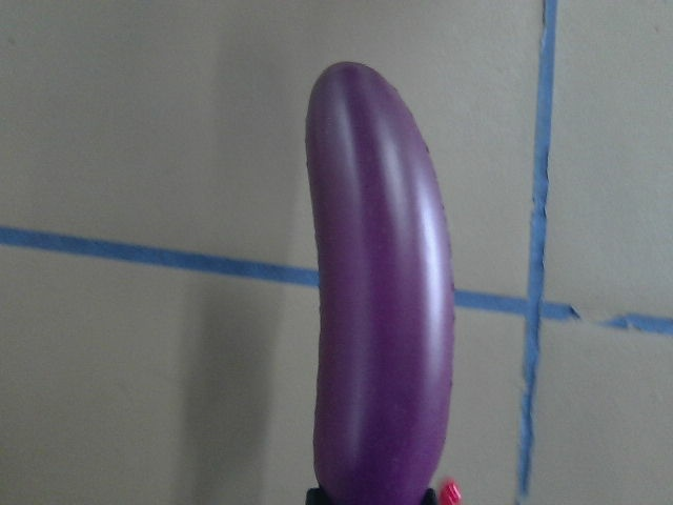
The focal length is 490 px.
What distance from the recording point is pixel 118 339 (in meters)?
0.276

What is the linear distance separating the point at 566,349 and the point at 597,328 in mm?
24

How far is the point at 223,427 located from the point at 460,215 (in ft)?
0.607

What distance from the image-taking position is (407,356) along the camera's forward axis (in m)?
0.127

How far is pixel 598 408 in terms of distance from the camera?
29.1 cm

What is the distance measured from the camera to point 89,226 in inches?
11.05

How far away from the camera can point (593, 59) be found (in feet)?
1.017

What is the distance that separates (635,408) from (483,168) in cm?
17.1

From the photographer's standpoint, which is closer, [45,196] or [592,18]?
[45,196]

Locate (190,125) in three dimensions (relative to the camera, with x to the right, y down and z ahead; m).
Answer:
(-0.086, -0.077, 0.290)

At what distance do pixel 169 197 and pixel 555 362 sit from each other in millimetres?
248

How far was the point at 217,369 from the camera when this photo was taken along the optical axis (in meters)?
0.278

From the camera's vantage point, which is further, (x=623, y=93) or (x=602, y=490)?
(x=623, y=93)

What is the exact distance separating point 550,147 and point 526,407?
15.8 centimetres

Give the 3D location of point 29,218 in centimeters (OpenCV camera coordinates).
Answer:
(-17.6, -2.1, 27.9)

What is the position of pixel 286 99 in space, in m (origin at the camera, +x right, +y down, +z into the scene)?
(-0.030, -0.094, 0.295)

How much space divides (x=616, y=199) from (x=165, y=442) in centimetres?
30.4

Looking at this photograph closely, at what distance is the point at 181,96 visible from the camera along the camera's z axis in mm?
291

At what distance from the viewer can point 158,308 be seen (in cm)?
27.9

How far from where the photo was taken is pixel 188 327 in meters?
0.279

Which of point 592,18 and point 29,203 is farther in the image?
point 592,18
